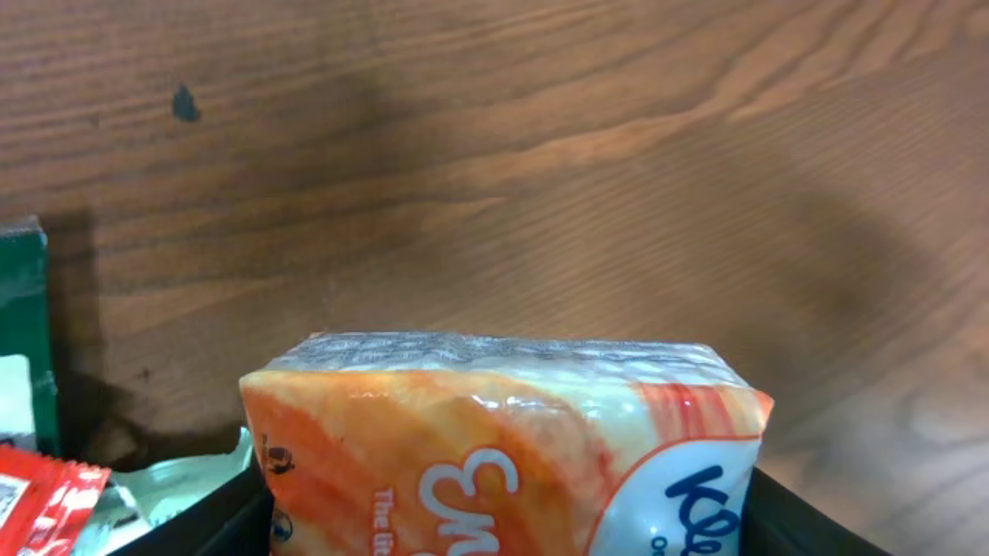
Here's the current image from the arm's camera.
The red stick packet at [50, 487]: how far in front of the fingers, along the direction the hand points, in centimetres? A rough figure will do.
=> roughly 3 cm
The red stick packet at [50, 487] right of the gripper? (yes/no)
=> no
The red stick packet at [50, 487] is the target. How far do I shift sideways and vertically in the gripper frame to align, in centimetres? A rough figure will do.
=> left by 13 cm and down by 5 cm
